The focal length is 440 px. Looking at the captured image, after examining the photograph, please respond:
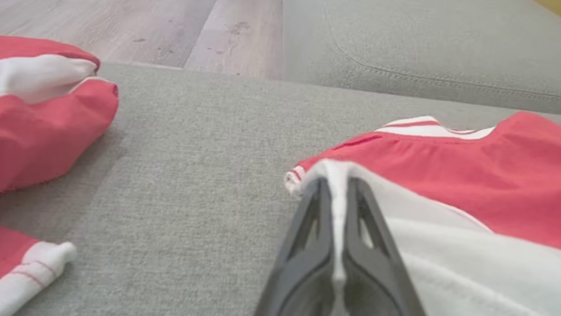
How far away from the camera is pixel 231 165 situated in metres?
0.240

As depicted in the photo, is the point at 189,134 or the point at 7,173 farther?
the point at 189,134

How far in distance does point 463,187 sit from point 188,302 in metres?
0.139

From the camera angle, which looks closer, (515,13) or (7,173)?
(7,173)

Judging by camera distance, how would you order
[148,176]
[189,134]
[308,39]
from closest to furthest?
[148,176] → [189,134] → [308,39]

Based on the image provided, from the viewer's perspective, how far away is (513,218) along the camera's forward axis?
0.199 meters

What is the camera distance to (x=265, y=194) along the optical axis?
0.222 m

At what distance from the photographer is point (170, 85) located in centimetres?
33.2

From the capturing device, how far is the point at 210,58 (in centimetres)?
125.5

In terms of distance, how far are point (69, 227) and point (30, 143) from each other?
1.50 inches

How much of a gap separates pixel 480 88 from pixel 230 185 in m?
0.424

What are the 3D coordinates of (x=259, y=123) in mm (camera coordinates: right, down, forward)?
(-13, -22, 287)

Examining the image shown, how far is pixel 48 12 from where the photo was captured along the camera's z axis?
1373mm

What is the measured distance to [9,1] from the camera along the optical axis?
4.611 ft

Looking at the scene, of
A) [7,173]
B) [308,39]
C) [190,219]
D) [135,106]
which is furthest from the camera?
[308,39]

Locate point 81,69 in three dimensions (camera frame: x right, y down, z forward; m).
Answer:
(-0.102, -0.045, 0.240)

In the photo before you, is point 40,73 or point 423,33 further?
point 423,33

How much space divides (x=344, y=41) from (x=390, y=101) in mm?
252

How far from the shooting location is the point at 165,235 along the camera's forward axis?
194 mm

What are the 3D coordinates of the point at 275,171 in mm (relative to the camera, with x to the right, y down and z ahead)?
(-2, 7, 239)

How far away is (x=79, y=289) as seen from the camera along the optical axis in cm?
16.9

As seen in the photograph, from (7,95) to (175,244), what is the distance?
0.085 metres

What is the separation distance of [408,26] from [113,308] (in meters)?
0.535
